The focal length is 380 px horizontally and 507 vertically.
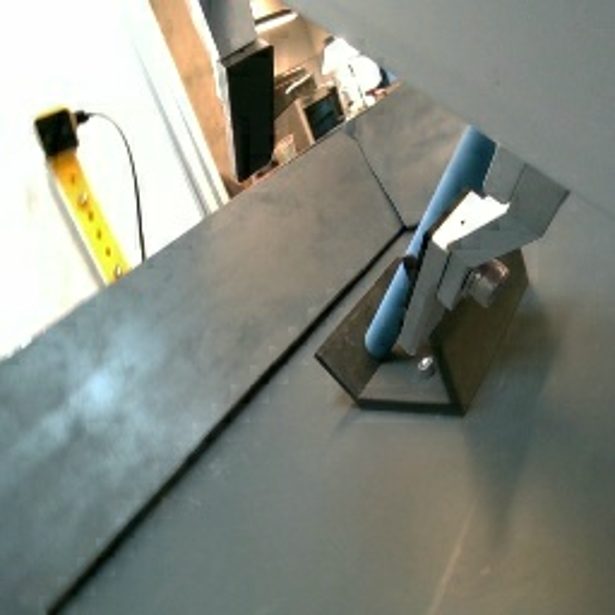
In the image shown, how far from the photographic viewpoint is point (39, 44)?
0.500m

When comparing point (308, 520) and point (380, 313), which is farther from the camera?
point (380, 313)

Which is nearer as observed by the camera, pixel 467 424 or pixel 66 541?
pixel 467 424

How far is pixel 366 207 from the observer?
1.864ft

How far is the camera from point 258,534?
0.738 feet

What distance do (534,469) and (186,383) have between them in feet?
1.001

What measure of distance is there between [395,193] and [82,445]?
0.469 metres

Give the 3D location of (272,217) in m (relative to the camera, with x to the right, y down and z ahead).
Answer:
(-0.039, -0.098, 0.532)

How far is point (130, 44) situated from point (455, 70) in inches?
24.65

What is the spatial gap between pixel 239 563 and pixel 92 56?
0.565 meters

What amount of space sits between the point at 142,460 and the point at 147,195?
0.342 m

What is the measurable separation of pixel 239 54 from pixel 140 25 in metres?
0.512

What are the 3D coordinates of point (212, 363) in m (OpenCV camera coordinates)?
(-0.091, 0.042, 0.391)

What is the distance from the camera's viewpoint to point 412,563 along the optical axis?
0.158 metres

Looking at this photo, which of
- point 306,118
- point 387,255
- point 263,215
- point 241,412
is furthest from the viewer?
point 306,118

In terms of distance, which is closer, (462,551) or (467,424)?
(462,551)

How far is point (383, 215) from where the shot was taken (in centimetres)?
56.4

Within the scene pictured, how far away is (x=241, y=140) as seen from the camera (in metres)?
0.158

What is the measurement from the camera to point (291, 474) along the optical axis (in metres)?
0.252

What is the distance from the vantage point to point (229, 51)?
0.472 feet

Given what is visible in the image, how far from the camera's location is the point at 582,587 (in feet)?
0.395

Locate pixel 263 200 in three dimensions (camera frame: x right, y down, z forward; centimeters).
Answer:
(-5.5, -12.0, 55.0)

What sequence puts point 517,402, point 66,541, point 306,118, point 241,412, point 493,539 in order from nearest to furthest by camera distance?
point 493,539 → point 517,402 → point 66,541 → point 241,412 → point 306,118
